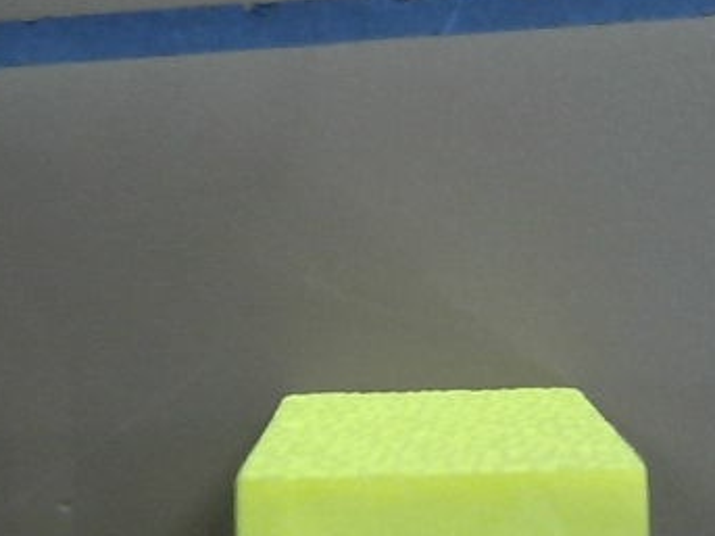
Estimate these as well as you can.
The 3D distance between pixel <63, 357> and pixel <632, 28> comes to 13.8 centimeters.
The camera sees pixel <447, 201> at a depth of 20.2 centimeters.
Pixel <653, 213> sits 20.0 centimeters from the camera.
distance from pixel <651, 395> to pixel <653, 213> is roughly 3.8 centimeters
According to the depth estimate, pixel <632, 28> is 19.8 centimeters from the camera.
